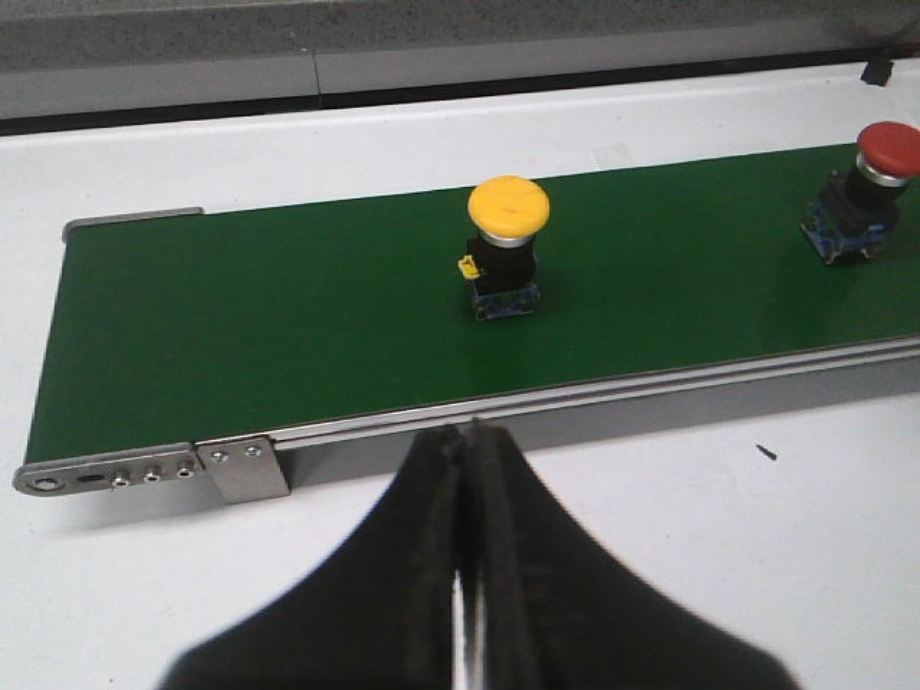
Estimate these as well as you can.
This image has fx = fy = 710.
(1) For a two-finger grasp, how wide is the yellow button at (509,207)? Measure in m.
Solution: 0.038
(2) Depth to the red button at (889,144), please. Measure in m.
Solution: 0.360
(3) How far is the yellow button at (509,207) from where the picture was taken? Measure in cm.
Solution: 33.4
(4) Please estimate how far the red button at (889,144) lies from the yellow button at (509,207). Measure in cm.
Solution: 19.8
